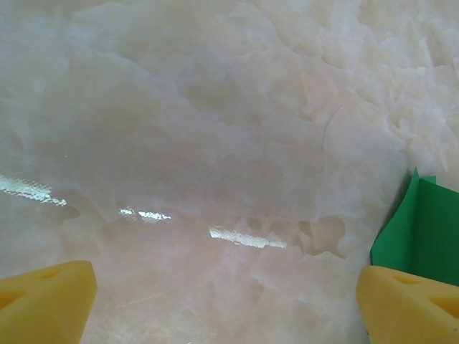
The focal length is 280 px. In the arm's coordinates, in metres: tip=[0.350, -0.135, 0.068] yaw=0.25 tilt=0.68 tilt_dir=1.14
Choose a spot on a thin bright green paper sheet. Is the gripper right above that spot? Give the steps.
Thin bright green paper sheet: pixel (418, 243)
Going straight down, the gripper lands at: (177, 247)
Error right in the picture ≈ 0.181 m
Error up in the picture ≈ -0.009 m
Picture right, in the arm's axes = (cos(yaw), sin(yaw)) = (cos(0.25), sin(0.25)) = (0.969, 0.247)
Picture up, in the arm's axes = (-sin(yaw), cos(yaw)) = (-0.247, 0.969)
Move = error right × picture right + error up × picture up = 0.181 × (0.969, 0.247) + (-0.009) × (-0.247, 0.969) = (0.178, 0.036) m
New position = tip + move = (0.350, -0.135) + (0.178, 0.036) = (0.528, -0.099) m
Length of the move = √(0.178² + 0.036²) = 0.182 m
Lined up (within 0.02 m)? 0.182 ≥ 0.02, so no
